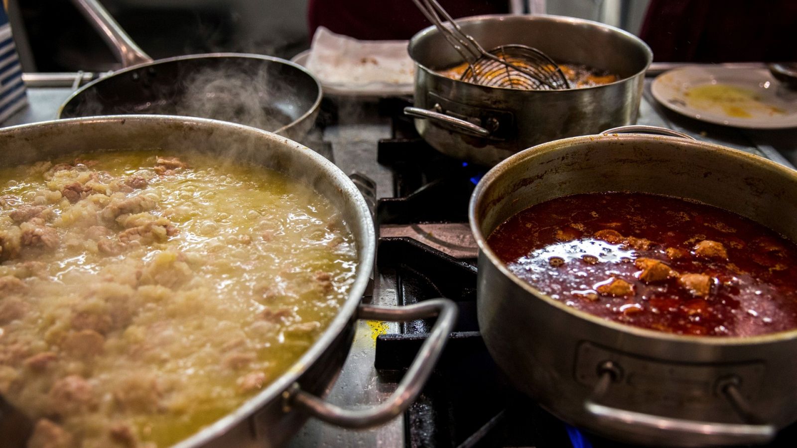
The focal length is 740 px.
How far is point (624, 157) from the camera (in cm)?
67.4
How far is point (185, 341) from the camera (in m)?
0.54
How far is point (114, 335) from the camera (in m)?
0.54
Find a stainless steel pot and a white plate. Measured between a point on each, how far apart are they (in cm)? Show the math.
Stainless steel pot: at (515, 108), depth ≈ 74.6 cm
White plate: at (358, 87), depth ≈ 101.7 cm
Offset in the image plane ≈ 18.6 cm
Depth offset = 101.7 - 74.6 = 27.1 cm
Straight-line distance = √(offset in the image plane² + depth offset²) = √(18.6² + 27.1²) = 32.9 cm
